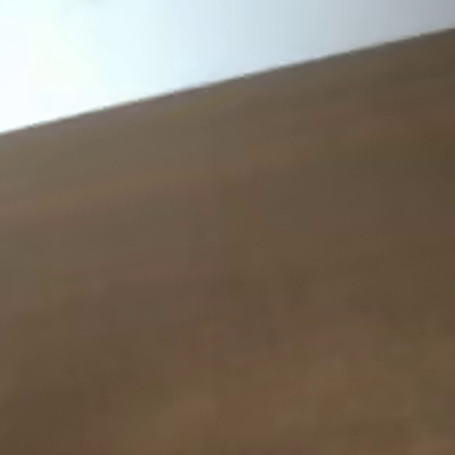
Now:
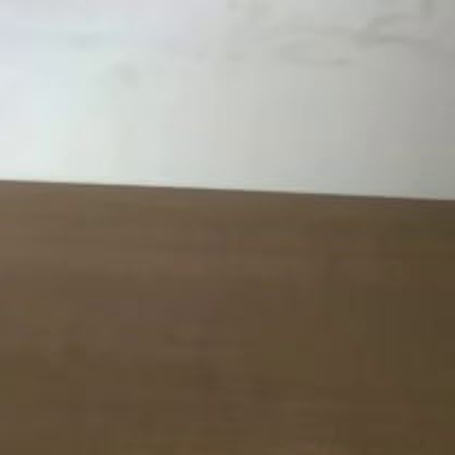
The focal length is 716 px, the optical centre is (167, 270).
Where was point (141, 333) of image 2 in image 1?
[170, 254]
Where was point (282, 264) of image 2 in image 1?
[288, 148]
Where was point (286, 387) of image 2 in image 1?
[312, 274]
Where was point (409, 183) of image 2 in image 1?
[399, 24]
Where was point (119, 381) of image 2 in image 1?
[160, 306]
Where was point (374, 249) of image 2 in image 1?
[375, 106]
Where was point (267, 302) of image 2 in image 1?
[280, 191]
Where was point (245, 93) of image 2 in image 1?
out of view
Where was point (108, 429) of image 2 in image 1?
[160, 354]
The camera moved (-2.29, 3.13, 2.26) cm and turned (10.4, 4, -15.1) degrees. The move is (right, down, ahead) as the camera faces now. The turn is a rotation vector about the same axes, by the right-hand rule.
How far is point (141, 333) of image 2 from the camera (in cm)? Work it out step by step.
In image 1: (170, 254)
Lens distortion: small
Without the rotation = (170, 254) rotated by (-10.4, -4, 15.1) degrees = (107, 378)
Shift in y = 378 − 333 = 45 px
Pixels from centre = 378 − 270 = 108 px
Depth = (focal length × move down − pixels from centre × move ahead) ÷ shift = (716 × 3.13 − 108 × 2.26) ÷ 45 = (2241.08 − 244.08) ÷ 45 = 1997 ÷ 45 = 44.4 cm
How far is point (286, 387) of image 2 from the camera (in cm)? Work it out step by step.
In image 1: (312, 274)
Lens distortion: small
Without the rotation = (312, 274) rotated by (-10.4, -4, 15.1) degrees = (240, 435)
Shift in y = 435 − 387 = 48 px
Pixels from centre = 435 − 270 = 165 px
Depth = (focal length × move down − pixels from centre × move ahead) ÷ shift = (716 × 3.13 − 165 × 2.26) ÷ 48 = (2241.08 − 372.9) ÷ 48 = 1868.18 ÷ 48 = 38.9 cm
